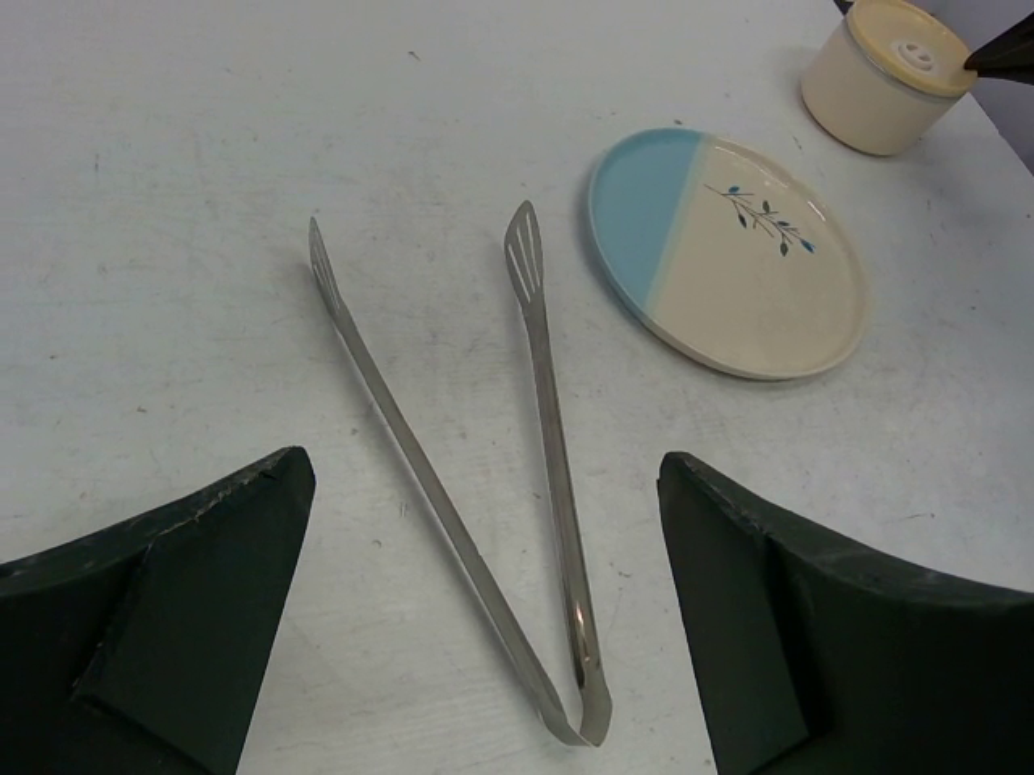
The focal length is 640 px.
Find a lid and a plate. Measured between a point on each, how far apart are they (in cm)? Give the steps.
Lid: pixel (902, 39), depth ≈ 50.6 cm
Plate: pixel (719, 249), depth ≈ 42.5 cm
Offset in the image plane ≈ 25.8 cm
Depth offset = 50.6 - 42.5 = 8.1 cm
Distance = √(offset in the image plane² + depth offset²) = √(25.8² + 8.1²) = 27.0 cm
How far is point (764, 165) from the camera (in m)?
0.478
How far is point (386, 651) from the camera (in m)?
0.267
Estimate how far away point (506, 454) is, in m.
0.323
